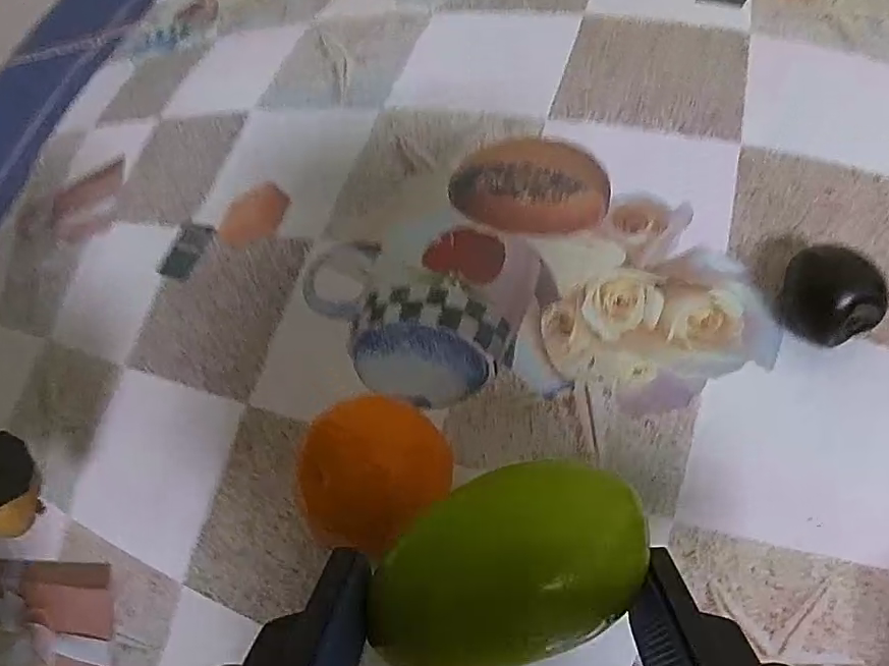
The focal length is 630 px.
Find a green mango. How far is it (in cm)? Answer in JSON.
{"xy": [516, 568], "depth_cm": 9.6}
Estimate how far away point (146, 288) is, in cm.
21.8
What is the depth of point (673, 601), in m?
0.090
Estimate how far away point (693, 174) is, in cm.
18.0
